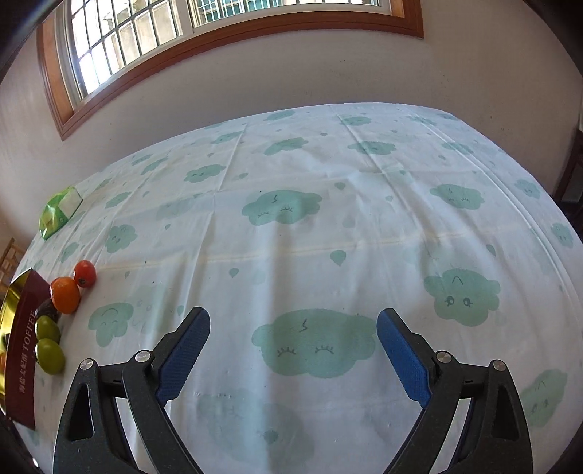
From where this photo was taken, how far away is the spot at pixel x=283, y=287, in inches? Roughly 5.9 in.
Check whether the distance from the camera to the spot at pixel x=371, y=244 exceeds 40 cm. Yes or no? no
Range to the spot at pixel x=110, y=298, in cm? 16.1 cm from the camera.
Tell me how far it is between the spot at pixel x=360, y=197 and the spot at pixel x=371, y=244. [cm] I'd say 5.8 cm.
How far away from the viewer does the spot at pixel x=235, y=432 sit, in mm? It's 88 mm away.
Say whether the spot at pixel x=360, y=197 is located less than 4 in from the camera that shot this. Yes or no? no
